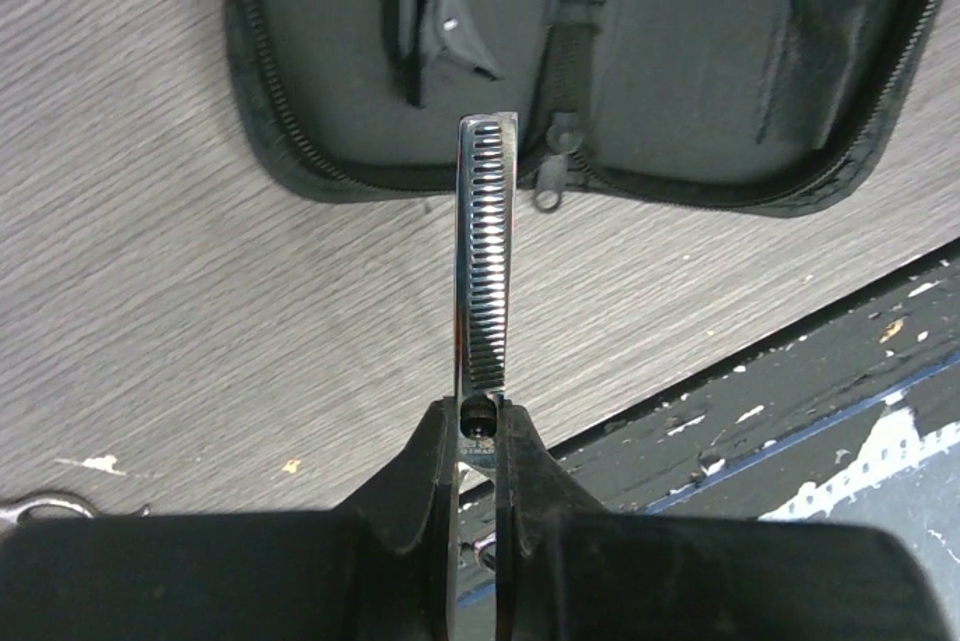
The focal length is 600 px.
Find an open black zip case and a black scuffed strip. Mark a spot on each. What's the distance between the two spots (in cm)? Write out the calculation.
Open black zip case: pixel (674, 84), depth ≈ 18.9 cm
Black scuffed strip: pixel (870, 377), depth ≈ 29.2 cm
Gap across the image ≈ 16.2 cm
Depth gap = 29.2 - 18.9 = 10.3 cm
Straight-line distance = √(gap across the image² + depth gap²) = √(16.2² + 10.3²) = 19.2 cm
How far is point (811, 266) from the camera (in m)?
0.249
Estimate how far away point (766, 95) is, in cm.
19.4
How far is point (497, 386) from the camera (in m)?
0.136
